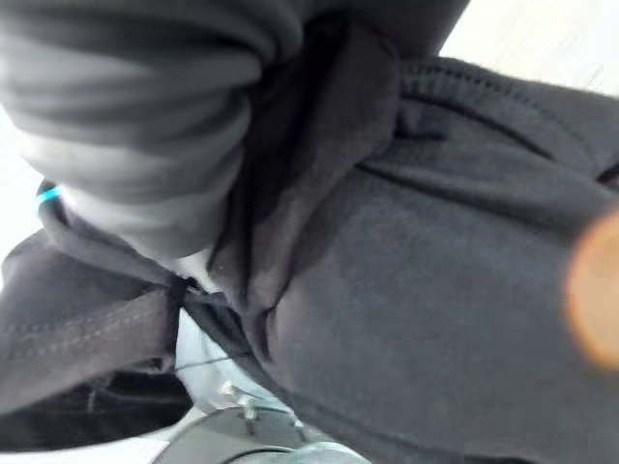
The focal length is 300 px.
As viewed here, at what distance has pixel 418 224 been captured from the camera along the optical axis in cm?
7.8

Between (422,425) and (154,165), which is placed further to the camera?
(422,425)

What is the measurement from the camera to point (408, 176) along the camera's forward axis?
7.8cm

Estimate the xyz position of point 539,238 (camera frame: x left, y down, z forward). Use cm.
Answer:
(-5.8, -0.2, 7.2)

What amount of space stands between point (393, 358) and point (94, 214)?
0.268 feet

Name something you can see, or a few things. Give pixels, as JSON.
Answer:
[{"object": "dark cloth", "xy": [435, 291]}]

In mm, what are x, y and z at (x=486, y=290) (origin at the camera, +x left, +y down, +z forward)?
(-47, 11, 75)

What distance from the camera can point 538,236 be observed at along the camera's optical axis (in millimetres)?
72

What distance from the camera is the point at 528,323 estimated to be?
7.2 cm

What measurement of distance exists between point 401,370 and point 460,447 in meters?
0.026

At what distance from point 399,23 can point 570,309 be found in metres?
0.073

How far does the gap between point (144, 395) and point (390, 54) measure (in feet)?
0.594

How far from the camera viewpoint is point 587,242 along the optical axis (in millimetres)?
66

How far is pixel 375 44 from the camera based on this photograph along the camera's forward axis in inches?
2.80

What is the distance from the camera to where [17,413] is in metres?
0.121

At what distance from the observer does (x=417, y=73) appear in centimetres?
7.5

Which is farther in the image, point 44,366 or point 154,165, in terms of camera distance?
point 44,366
